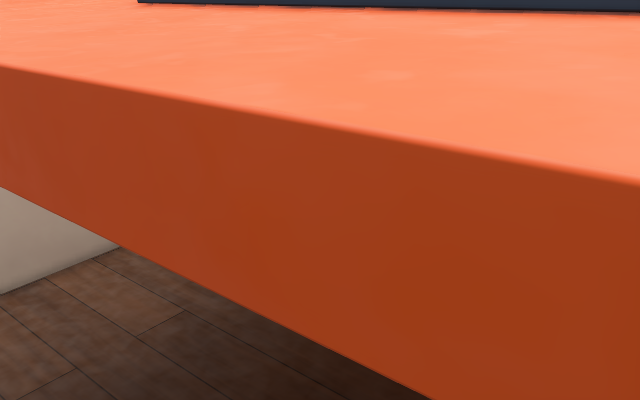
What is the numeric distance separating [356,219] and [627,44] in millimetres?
142

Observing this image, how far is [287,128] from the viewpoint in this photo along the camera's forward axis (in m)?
0.133

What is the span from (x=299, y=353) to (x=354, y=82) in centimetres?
115.6

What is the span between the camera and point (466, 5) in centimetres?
35.9

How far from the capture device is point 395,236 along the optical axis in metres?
0.122

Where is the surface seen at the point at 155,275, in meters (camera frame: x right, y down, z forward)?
(-0.448, 0.205, 1.607)

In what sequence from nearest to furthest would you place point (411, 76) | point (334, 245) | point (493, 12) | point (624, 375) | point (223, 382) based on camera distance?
point (624, 375)
point (334, 245)
point (411, 76)
point (493, 12)
point (223, 382)

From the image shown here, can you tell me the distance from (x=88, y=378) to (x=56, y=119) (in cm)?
114.0

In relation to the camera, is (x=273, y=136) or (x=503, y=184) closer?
(x=503, y=184)

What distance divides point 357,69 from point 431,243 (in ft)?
0.270

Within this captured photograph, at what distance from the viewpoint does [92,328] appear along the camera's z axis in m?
1.380

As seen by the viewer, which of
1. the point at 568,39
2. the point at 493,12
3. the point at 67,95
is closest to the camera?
the point at 67,95

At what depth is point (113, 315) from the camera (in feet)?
4.686

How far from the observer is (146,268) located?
1647 mm

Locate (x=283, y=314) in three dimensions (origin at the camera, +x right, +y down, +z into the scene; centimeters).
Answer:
(-1.0, 3.0, 15.6)

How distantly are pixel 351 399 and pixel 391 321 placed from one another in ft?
3.454

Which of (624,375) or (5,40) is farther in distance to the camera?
(5,40)

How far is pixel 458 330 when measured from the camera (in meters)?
0.118

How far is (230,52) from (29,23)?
0.252 m

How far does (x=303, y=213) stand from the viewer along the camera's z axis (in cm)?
13.9

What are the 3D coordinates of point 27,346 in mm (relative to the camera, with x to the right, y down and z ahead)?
(-655, 328, 1323)

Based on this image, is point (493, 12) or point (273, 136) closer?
point (273, 136)

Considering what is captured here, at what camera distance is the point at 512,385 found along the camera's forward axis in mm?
114
